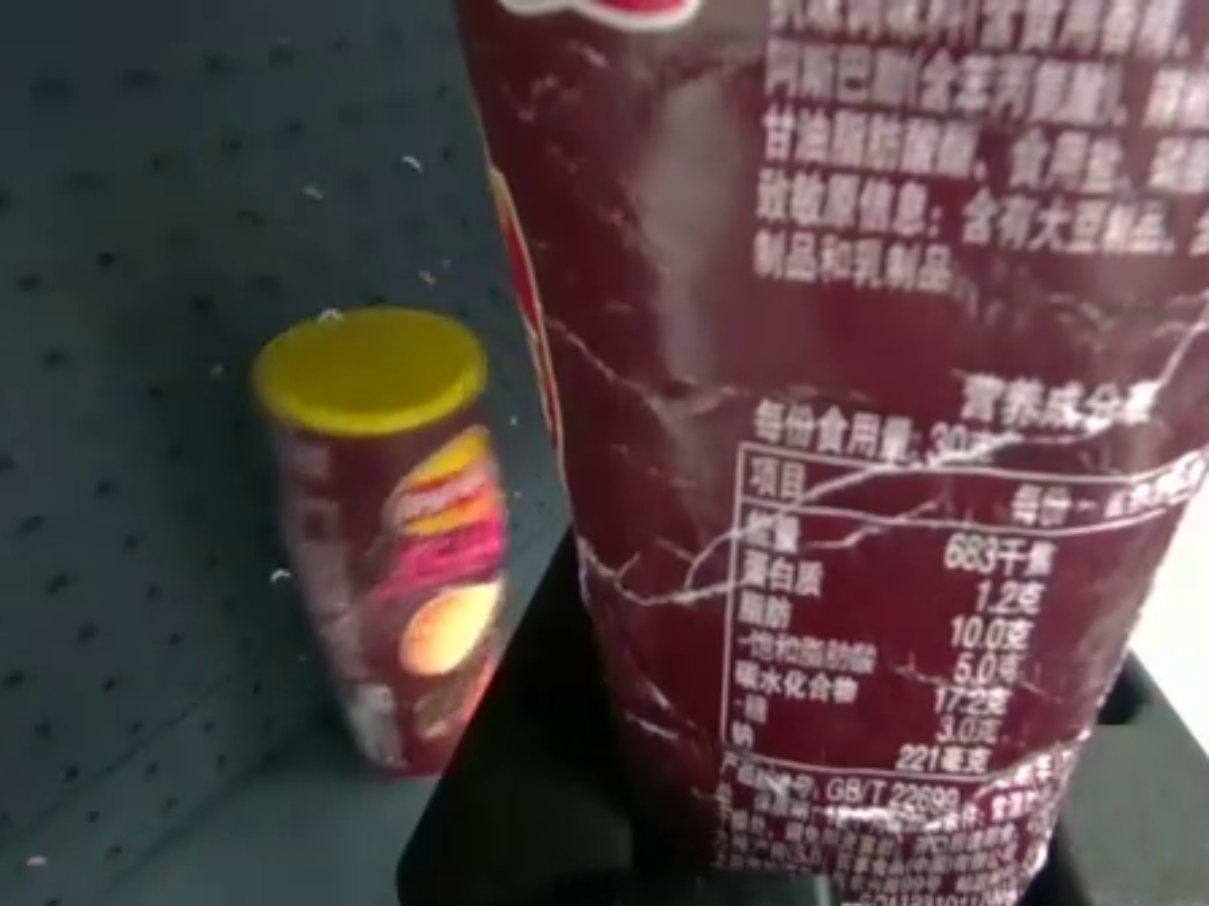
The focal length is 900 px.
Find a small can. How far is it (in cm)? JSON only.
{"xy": [371, 377], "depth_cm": 30.6}
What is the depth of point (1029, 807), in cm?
6.8
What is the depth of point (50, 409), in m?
0.28
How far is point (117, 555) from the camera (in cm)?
31.7
